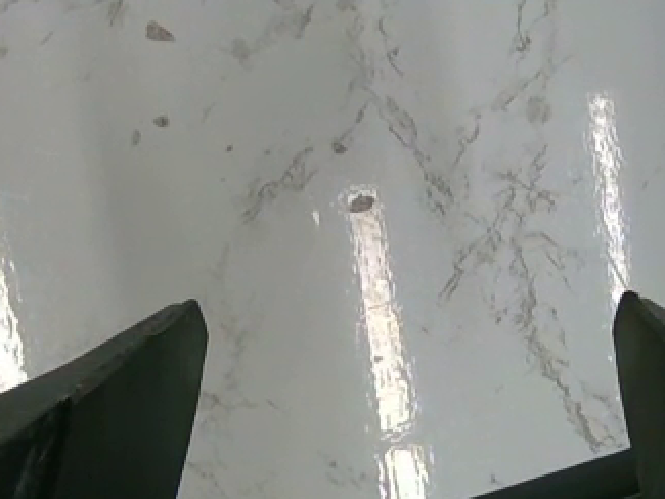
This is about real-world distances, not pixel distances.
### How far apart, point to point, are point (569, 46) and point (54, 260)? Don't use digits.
Twenty-four centimetres.

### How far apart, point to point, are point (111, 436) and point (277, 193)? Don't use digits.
Twenty-two centimetres.

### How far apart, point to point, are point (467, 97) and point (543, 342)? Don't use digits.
Twelve centimetres.

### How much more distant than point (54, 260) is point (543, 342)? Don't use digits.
Six centimetres.

